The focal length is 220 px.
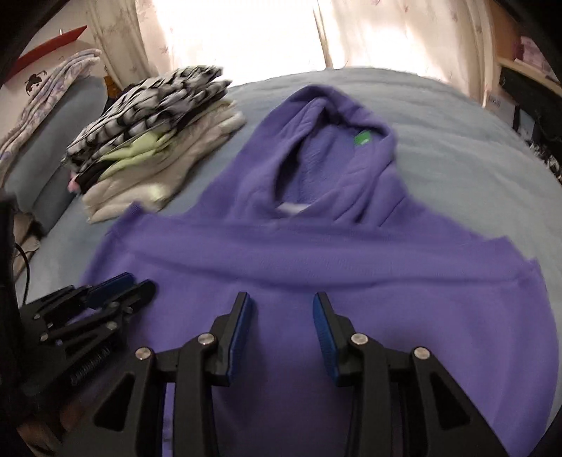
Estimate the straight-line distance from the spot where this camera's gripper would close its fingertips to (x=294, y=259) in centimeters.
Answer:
2.8

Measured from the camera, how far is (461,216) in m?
0.154

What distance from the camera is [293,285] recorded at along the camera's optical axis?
5.19 inches

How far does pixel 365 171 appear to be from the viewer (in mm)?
185

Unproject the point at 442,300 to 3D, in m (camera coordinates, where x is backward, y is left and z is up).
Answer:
(-0.103, -0.100, -0.036)

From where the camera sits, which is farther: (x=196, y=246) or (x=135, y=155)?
(x=135, y=155)

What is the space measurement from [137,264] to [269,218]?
13.3cm

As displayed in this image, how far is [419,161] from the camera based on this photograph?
216 mm

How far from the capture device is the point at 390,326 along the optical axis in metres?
0.102

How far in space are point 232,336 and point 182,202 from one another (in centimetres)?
23.1

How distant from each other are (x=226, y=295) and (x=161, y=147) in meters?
0.212

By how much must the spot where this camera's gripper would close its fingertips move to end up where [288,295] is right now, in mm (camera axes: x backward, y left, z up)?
(0, -3, 4)

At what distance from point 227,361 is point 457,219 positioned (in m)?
0.214

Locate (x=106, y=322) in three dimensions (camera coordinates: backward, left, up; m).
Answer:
(-0.089, 0.104, -0.048)

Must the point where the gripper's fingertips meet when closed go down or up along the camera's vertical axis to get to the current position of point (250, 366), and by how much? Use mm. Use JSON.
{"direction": "down", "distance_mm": 32}

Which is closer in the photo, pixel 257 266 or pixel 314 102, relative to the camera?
pixel 257 266

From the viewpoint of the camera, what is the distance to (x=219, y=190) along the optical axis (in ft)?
0.698

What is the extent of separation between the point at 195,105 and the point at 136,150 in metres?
0.111

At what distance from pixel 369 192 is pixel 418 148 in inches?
6.22

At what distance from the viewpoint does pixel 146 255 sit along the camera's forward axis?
0.571ft

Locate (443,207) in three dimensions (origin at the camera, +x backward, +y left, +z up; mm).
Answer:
(-165, -159, 34)

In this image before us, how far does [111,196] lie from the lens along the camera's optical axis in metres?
0.271

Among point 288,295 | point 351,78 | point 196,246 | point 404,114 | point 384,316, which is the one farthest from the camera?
point 351,78

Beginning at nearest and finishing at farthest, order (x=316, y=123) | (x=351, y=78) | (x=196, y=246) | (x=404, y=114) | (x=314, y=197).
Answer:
1. (x=196, y=246)
2. (x=314, y=197)
3. (x=316, y=123)
4. (x=404, y=114)
5. (x=351, y=78)

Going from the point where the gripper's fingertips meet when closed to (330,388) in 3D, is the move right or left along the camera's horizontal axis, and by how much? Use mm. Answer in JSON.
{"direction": "right", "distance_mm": 24}

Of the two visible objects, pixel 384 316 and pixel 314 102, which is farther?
pixel 314 102

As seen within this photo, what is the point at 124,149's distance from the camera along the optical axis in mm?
217
